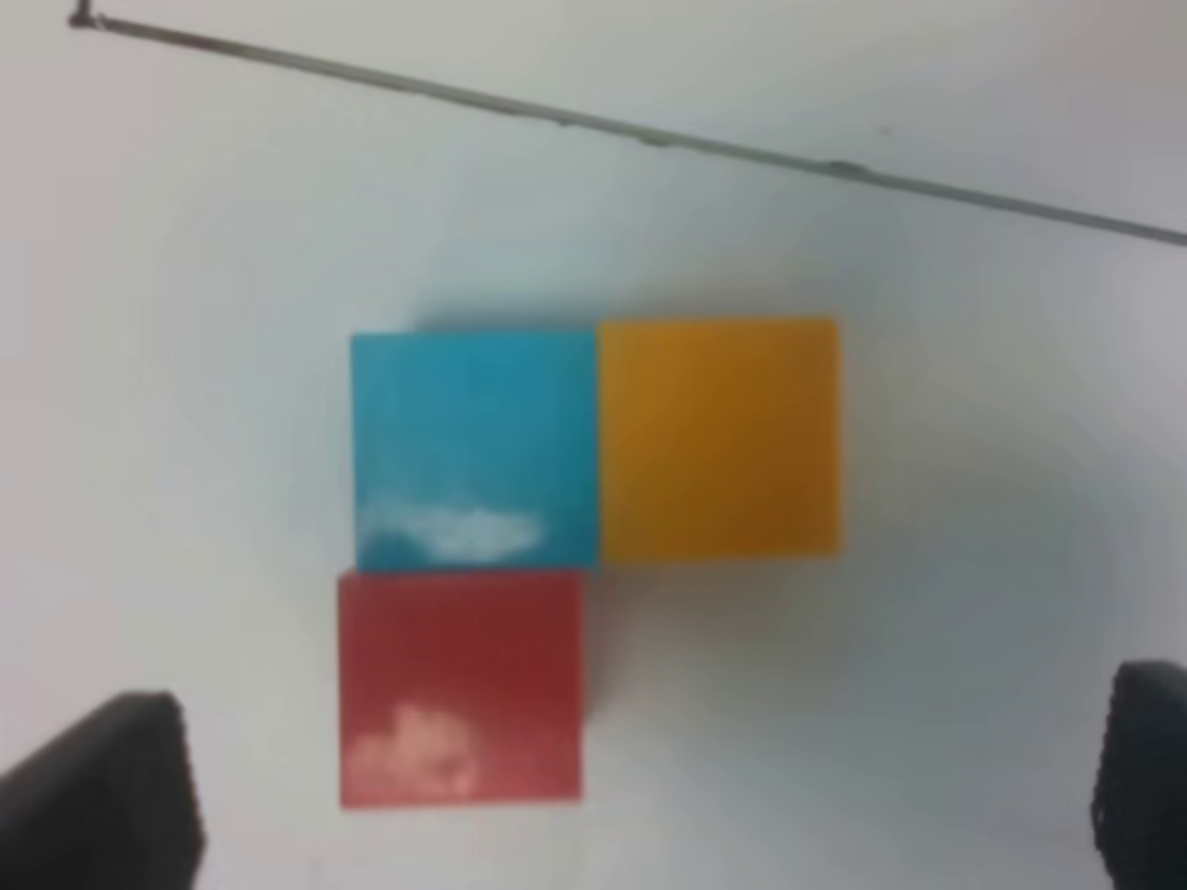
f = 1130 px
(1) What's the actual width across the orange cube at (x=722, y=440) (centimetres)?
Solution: About 3.9 centimetres across.
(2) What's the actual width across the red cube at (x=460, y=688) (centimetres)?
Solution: About 3.9 centimetres across.
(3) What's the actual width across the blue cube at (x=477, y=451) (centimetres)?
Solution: About 3.9 centimetres across.
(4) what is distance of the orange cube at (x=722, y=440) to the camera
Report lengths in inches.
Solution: 7.2 inches, roughly.
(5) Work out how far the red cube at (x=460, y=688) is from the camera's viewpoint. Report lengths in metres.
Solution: Somewhere near 0.179 metres.
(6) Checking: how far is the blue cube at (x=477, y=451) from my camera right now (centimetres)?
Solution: Roughly 18.3 centimetres from the viewpoint.
